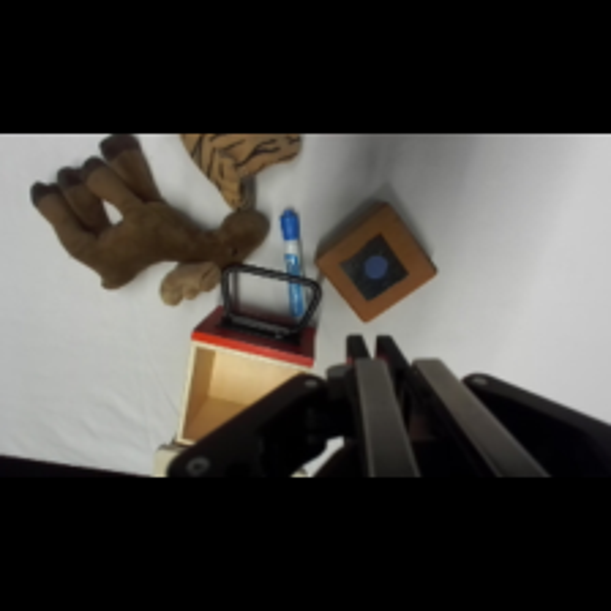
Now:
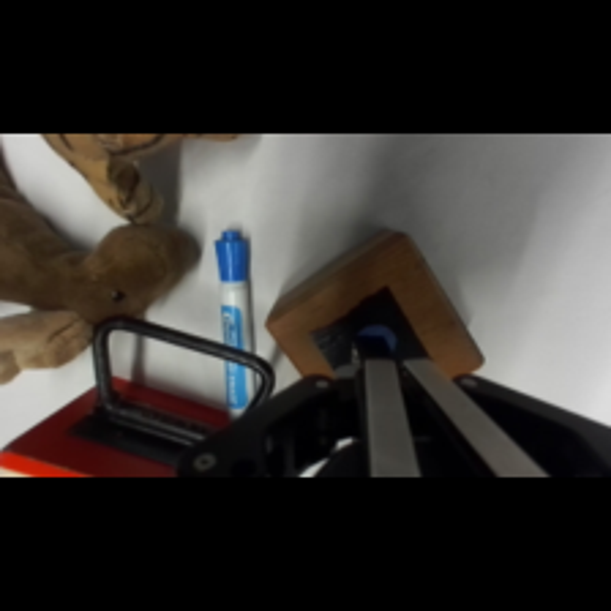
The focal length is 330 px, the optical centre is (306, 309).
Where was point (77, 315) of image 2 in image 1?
[214, 263]
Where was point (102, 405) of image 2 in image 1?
[227, 314]
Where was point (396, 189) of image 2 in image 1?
[382, 177]
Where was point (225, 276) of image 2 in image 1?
[286, 237]
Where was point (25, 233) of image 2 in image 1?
[181, 221]
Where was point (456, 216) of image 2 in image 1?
[419, 190]
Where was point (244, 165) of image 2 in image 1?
[293, 171]
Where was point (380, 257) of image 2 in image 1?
[375, 217]
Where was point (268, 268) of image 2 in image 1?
[311, 230]
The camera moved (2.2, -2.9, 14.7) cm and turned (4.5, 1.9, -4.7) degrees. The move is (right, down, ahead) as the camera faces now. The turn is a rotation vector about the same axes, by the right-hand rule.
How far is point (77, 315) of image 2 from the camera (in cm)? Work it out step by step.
Match in image 1: (214, 263)
Lens distortion: small
Without the rotation = (214, 263) rotated by (-4.5, -1.9, 4.7) degrees = (206, 281)
Shift in x = 206 - 77 = 129 px
Pixels from centre = 206 - 306 = -100 px
Depth = (focal length · move right - pixels from centre · move ahead) / shift = (330 · 2.2 - (-100) · 14.7) / 129 = (726 - (-1470)) / 129 = 2196 / 129 = 17.0 cm
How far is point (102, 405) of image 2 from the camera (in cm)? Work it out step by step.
Match in image 1: (227, 314)
Lens distortion: small
Without the rotation = (227, 314) rotated by (-4.5, -1.9, 4.7) degrees = (214, 333)
Shift in x = 214 - 102 = 112 px
Pixels from centre = 214 - 306 = -92 px
Depth = (focal length · move right - pixels from centre · move ahead) / shift = (330 · 2.2 - (-92) · 14.7) / 112 = (726 - (-1352.4)) / 112 = 2078.4 / 112 = 18.6 cm
